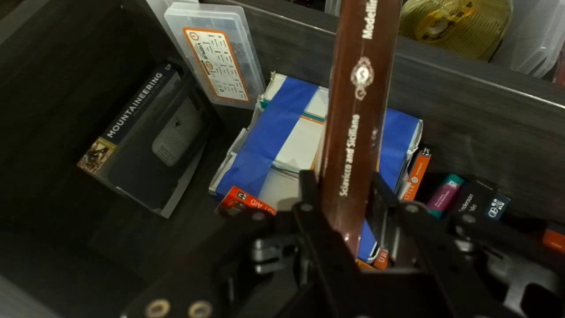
Query: Which of these is closer to the viewer: the spot at (346,89) or the spot at (297,147)?
Result: the spot at (346,89)
Query: what's the gap in depth from the spot at (305,95) to the spot at (74,245)
Roughly is fine.
Result: 14 centimetres
Query: Distance of the spot at (512,192) from the lens? Roughly is fine.
Result: 44 centimetres
Query: Compare the depth of the spot at (37,297) and the spot at (337,225). Which is farther?
Result: the spot at (37,297)
Query: Please compute the straight-line distance between the spot at (346,89) and the spot at (37,297). Roughly is fine.
Result: 27 centimetres
